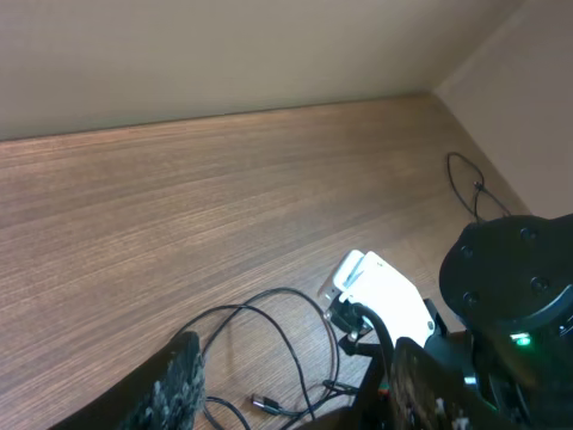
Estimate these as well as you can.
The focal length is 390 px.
I want the one farther from the camera, the spot at pixel (493, 106) or the spot at pixel (290, 191).
1: the spot at pixel (290, 191)
2: the spot at pixel (493, 106)
=> 2: the spot at pixel (493, 106)
how far is the spot at pixel (183, 25) from the spot at pixel (493, 106) in real life
1: 321.3 centimeters
2: 81.2 centimeters
3: 40.8 centimeters
4: 161.5 centimeters
=> 2: 81.2 centimeters
How far is the spot at pixel (213, 380) to the spot at pixel (31, 287)?
1: 10.8 centimeters
2: 6.2 centimeters
3: 18.8 centimeters
=> 3: 18.8 centimeters
Tell which is farther away: the spot at pixel (332, 149) or the spot at pixel (213, 380).
1: the spot at pixel (213, 380)
2: the spot at pixel (332, 149)
=> 2: the spot at pixel (332, 149)
